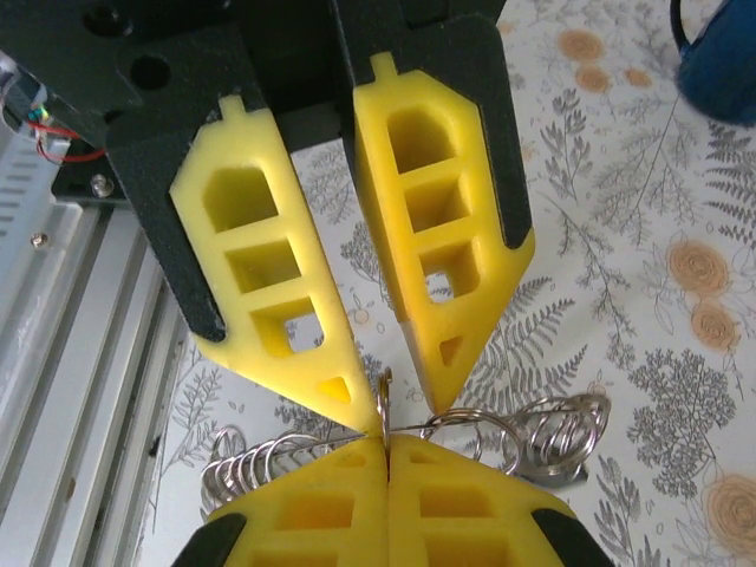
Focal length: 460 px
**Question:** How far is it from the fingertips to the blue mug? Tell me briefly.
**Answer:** Estimated at 392 millimeters.

